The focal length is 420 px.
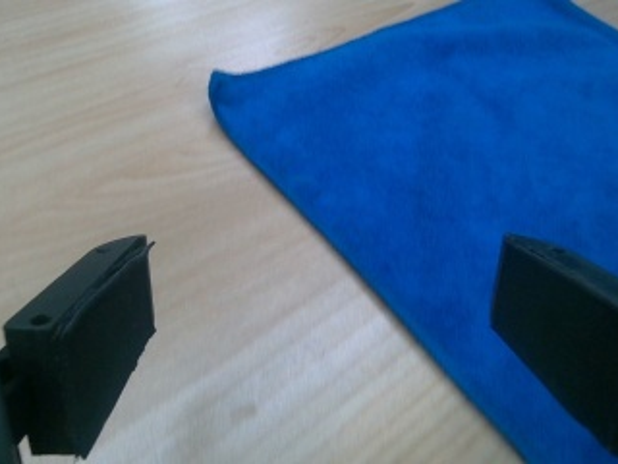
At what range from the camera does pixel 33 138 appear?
0.206 metres

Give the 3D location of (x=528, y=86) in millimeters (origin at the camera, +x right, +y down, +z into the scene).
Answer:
(140, -93, 278)

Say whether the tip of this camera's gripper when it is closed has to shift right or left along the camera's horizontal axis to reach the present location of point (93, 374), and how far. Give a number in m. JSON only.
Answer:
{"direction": "left", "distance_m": 0.037}

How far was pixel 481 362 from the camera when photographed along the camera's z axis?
0.545 feet

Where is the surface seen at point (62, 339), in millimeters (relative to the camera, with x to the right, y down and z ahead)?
(-37, 16, 60)

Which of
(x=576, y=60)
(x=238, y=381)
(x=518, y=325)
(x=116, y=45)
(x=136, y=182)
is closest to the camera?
(x=518, y=325)

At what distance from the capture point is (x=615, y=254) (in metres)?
0.205

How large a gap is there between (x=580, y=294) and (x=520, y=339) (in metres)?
0.019

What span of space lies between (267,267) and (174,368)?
0.181 feet

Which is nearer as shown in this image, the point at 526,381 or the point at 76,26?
the point at 526,381

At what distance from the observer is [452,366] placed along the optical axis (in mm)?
164

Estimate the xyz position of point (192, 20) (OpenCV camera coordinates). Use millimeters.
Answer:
(-81, -147, 284)

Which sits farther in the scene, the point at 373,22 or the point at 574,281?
the point at 373,22

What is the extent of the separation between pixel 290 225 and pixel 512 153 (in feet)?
0.436

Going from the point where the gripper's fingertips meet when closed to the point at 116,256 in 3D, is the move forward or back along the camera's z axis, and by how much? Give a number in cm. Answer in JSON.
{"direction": "back", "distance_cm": 3.3}

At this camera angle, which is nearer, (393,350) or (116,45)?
(393,350)

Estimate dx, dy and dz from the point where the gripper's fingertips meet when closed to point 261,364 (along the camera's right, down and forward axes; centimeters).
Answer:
(-1.9, 4.2, 4.2)

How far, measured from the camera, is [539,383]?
16.4 cm

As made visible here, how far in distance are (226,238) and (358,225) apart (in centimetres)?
6.1

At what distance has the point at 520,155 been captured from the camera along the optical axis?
0.237 metres

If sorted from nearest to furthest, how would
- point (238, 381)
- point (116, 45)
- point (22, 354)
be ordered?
point (22, 354)
point (238, 381)
point (116, 45)

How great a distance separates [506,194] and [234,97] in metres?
0.154

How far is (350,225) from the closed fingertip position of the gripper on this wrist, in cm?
8.5

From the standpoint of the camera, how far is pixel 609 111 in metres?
0.271

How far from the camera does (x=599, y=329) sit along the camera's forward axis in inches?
2.89

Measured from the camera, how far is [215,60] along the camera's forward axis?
0.853ft

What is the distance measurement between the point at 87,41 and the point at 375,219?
0.217 metres
